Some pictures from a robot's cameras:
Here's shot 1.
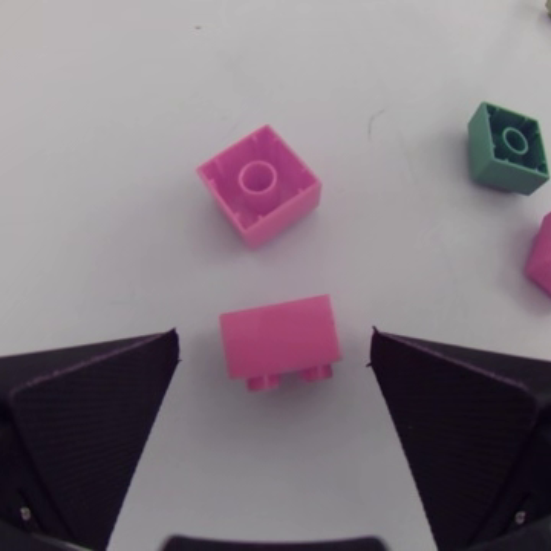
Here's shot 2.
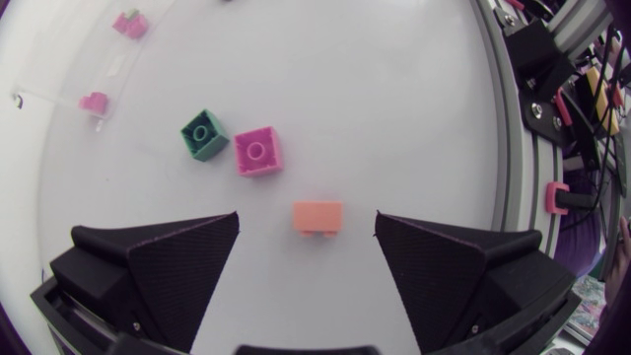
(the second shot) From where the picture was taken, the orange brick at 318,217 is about 5.5 inches away.
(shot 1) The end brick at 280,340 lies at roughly 3.6 inches from the camera.
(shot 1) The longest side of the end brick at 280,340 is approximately 1.2 inches.
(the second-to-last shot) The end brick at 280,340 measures 0.8 inches across.
